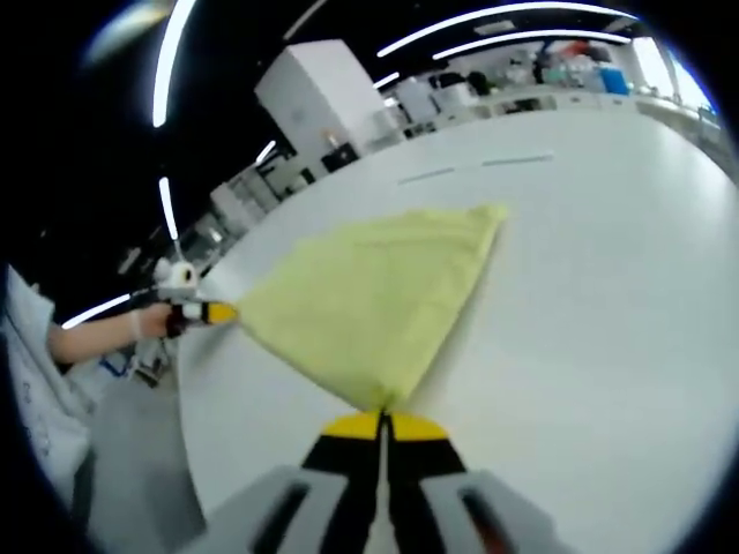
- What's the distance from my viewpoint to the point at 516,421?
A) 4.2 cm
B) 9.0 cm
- B)
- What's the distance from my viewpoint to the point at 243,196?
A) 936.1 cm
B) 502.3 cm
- B)
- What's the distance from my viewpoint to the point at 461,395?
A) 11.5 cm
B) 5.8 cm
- A)
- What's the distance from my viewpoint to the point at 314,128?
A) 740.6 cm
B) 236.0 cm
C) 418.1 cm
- B)
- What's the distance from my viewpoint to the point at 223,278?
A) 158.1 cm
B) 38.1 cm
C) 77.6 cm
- C)
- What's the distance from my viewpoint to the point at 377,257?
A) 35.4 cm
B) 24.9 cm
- B)
